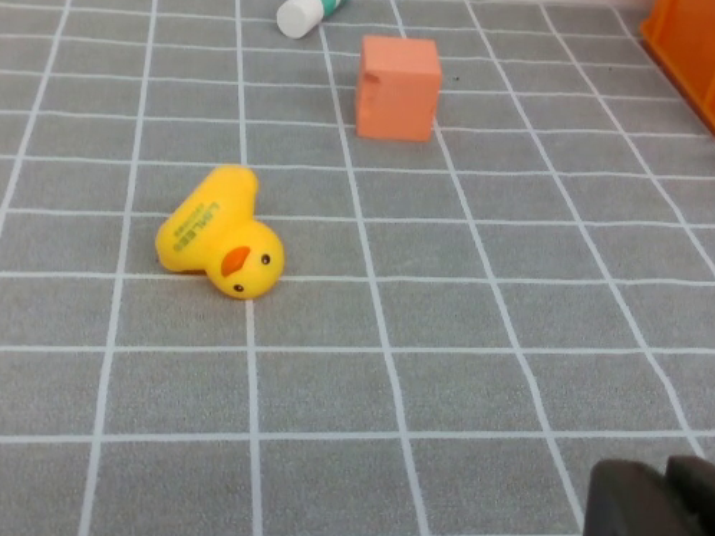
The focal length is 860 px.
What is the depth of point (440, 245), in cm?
36.8
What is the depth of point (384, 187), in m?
0.398
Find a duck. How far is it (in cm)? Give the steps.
Location: (221, 237)
Edges: (185, 198), (275, 282)
Size in the image = sqrt((275 - 185)^2 + (282 - 198)^2) = 123 px
Physical size: about 4.4 cm
Distance = focal length * physical size / size in the image = 860 * 4.4 / 123 = 30.8 cm
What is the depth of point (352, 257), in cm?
35.6
